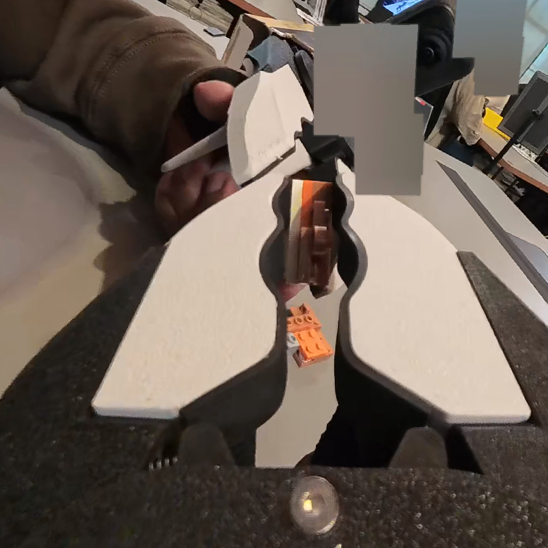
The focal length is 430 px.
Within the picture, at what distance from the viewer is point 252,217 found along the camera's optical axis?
10.5 cm

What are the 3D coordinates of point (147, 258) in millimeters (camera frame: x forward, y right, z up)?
(96, -26, 5)

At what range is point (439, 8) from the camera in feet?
0.614

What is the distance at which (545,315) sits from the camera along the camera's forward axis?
0.460m

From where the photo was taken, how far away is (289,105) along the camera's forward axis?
160 millimetres

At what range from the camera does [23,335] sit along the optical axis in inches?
7.34

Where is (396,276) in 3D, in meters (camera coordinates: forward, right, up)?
(0.087, 0.026, 0.000)

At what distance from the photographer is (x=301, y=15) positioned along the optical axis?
6.545ft

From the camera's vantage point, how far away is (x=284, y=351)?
79 millimetres

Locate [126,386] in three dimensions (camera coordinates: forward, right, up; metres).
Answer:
(0.073, -0.022, -0.016)

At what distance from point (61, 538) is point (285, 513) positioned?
2.4 centimetres

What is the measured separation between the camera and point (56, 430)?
6.8 cm

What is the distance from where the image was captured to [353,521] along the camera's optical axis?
0.175 ft
